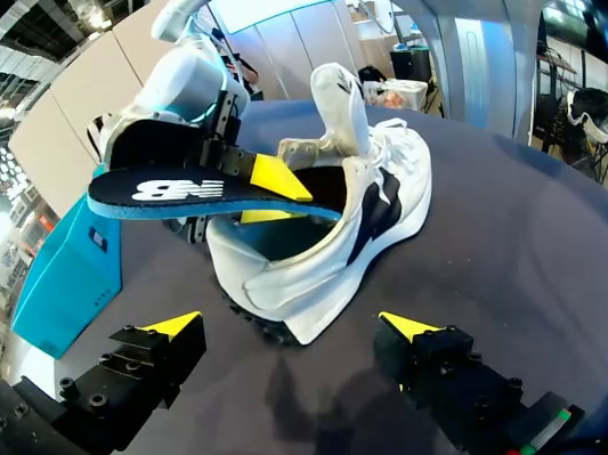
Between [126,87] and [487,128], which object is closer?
[487,128]

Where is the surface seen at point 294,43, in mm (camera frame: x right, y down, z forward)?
(-65, -1875, 1942)

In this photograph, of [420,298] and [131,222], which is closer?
[420,298]

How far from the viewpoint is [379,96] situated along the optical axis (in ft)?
6.692

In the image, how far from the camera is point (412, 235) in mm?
235

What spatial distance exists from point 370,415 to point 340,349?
6.5 cm

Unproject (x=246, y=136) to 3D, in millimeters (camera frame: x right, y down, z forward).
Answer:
(-149, -242, 593)

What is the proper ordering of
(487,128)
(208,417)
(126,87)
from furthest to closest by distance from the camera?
1. (126,87)
2. (487,128)
3. (208,417)

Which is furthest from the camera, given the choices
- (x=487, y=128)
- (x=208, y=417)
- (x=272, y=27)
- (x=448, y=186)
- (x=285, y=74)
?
(x=285, y=74)

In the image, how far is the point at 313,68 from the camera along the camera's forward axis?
221.2 centimetres

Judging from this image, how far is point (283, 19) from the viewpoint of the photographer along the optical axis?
5.649 ft

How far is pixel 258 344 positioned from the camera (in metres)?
0.208

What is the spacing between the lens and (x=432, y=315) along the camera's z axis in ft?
0.572

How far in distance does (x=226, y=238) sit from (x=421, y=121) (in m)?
0.415

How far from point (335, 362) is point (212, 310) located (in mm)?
152

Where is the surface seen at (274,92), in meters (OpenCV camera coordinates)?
(-0.273, -1.304, 2.066)

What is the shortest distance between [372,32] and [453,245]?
3.207 meters

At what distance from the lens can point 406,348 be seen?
73 millimetres

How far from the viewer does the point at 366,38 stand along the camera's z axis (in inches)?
88.85

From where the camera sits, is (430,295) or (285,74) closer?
(430,295)

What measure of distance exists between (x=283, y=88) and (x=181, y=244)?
85.38 inches

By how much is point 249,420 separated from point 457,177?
1.172 feet

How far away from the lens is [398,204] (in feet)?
0.675
